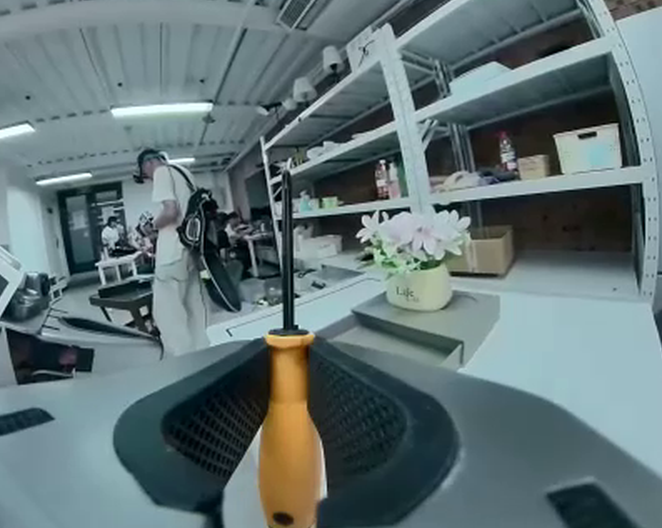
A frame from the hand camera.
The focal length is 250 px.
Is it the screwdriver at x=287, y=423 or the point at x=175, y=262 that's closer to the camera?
The screwdriver at x=287, y=423.

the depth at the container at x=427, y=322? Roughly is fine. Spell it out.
Forty-four centimetres.

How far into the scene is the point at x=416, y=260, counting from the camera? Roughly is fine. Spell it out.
Forty-four centimetres.

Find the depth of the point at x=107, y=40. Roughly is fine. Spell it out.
One hundred thirteen centimetres.

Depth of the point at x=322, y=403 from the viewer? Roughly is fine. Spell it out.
Ten centimetres.

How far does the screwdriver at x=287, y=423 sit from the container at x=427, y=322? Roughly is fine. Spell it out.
Thirty-seven centimetres.

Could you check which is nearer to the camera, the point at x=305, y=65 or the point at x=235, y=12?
The point at x=235, y=12.

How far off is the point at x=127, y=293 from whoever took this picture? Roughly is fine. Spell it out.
One hundred forty-nine centimetres.

